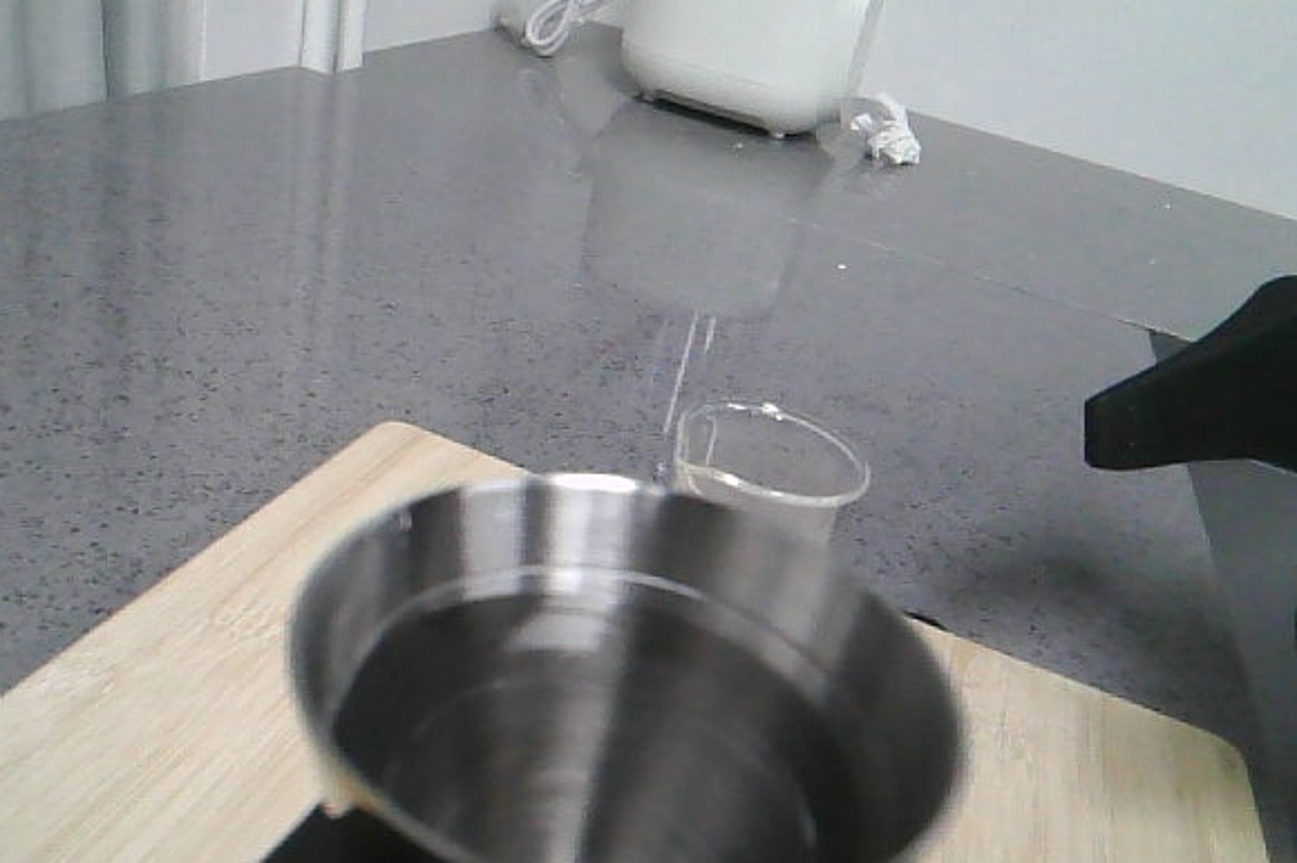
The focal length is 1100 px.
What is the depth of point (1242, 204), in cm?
119.2
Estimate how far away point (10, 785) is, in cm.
21.5
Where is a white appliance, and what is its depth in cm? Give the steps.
Location: (768, 61)
Edges: (627, 65), (862, 65)
Size in pixels = 862 - 627 = 235 px
Actual size: about 20.8 cm
Distance from the camera = focal length * actual size / size in pixels = 1100 * 20.8 / 235 = 97.4 cm
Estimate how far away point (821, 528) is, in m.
0.273
